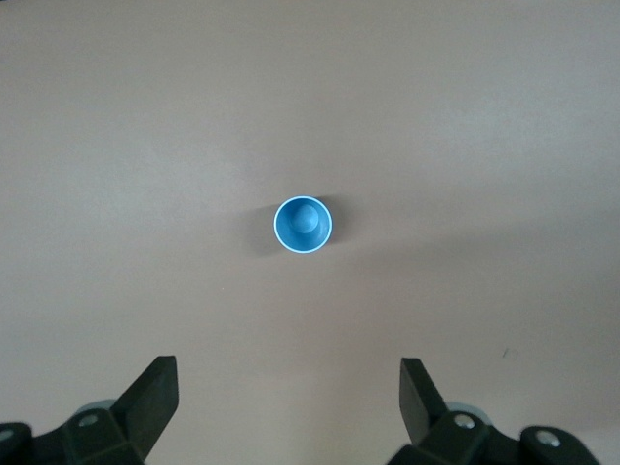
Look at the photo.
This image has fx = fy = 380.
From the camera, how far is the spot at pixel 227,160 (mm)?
606
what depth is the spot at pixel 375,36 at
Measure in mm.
587
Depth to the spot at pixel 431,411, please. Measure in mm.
113
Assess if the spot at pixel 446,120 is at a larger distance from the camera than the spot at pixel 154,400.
yep
